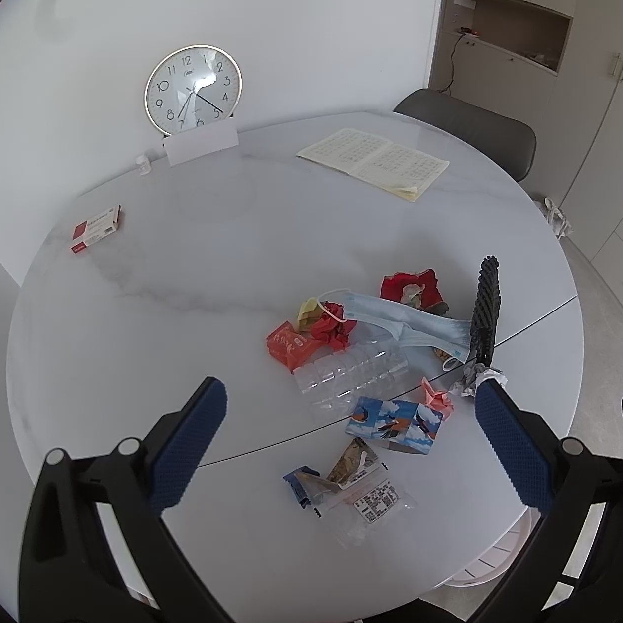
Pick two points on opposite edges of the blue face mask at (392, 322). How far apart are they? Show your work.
True size ~ 15.6 cm
Edges: (343, 310), (469, 342)
Size in the image = sqrt((469 - 343)**2 + (342 - 310)**2) = 130 px
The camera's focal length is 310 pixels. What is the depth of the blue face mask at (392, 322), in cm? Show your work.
Distance = focal length * true size / size in the image = 310 * 15.6 / 130 = 37.2 cm
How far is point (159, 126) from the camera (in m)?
0.57
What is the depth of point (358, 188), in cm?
58.1
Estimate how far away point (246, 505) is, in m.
0.27
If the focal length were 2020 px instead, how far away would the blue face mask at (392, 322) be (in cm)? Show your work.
Distance = focal length * true size / size in the image = 2020 * 15.6 / 130 = 242.4 cm
